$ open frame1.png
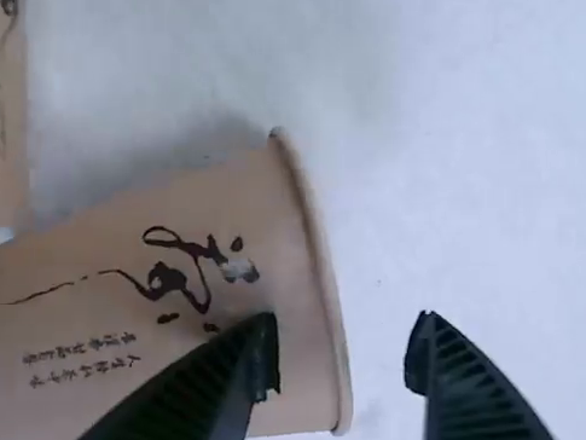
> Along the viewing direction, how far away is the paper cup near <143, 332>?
Looks like 12.8 cm.
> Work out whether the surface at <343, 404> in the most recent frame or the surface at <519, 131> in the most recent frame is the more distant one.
The surface at <519, 131> in the most recent frame is deeper.
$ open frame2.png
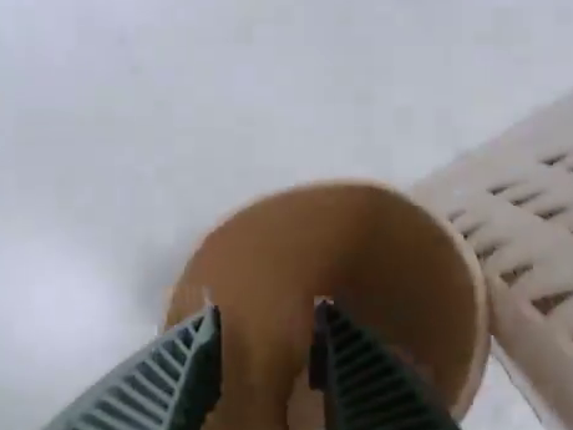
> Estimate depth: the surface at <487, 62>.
Approximately 17.7 cm.
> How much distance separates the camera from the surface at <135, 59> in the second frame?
It's about 17.2 cm away.
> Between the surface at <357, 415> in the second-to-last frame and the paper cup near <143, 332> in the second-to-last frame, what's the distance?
~10.6 cm
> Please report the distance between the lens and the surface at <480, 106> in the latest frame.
18.2 cm, roughly.
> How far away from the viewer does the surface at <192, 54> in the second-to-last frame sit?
That's 14.1 cm.
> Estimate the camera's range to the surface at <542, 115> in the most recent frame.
I'd say 18.4 cm.
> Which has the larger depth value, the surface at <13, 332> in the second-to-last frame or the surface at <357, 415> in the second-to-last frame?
The surface at <357, 415> in the second-to-last frame is further.
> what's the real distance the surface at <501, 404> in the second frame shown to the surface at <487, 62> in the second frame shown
Somewhere around 12.3 cm.
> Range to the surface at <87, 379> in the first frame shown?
Close to 13.1 cm.
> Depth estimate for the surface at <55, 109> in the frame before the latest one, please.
Roughly 14.1 cm from the viewpoint.
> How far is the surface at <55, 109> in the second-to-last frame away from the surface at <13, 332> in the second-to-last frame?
Straight line: 5.7 cm.
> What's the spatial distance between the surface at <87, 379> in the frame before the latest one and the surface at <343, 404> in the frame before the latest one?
The distance is about 6.2 cm.
